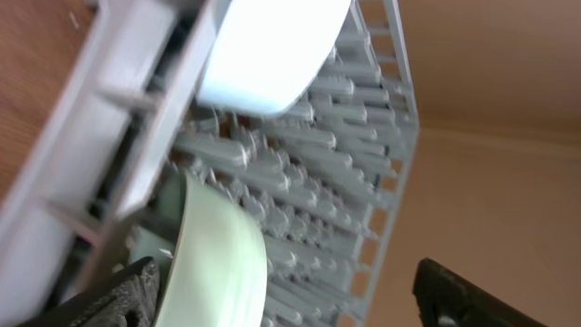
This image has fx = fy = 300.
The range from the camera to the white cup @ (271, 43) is 130 mm.
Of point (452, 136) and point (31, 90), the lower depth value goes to point (31, 90).
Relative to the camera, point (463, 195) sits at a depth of 651 mm.
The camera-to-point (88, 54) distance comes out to 140 mm.
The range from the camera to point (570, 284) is 534 mm.
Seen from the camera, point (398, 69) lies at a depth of 397 mm.
